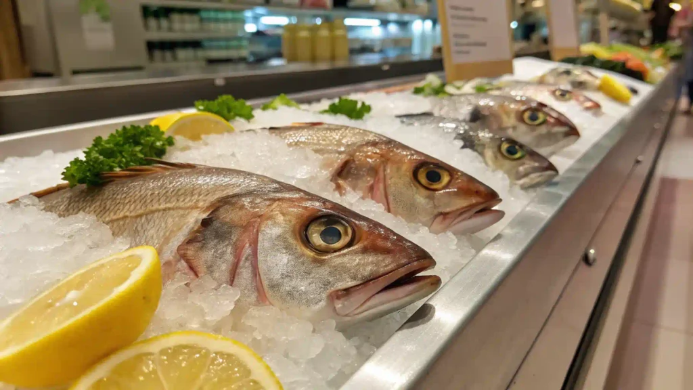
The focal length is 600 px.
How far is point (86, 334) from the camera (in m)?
0.198
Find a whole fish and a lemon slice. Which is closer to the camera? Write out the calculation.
Whole fish: at (259, 240), depth ≈ 23.4 cm
Lemon slice: at (192, 124), depth ≈ 41.6 cm
Compare the depths: 23.4 < 41.6
Closer to the camera: whole fish
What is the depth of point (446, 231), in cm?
30.7
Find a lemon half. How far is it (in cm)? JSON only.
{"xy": [182, 366], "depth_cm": 20.1}
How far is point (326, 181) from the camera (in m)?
0.322
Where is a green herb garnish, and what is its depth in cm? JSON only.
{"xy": [118, 154], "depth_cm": 33.0}
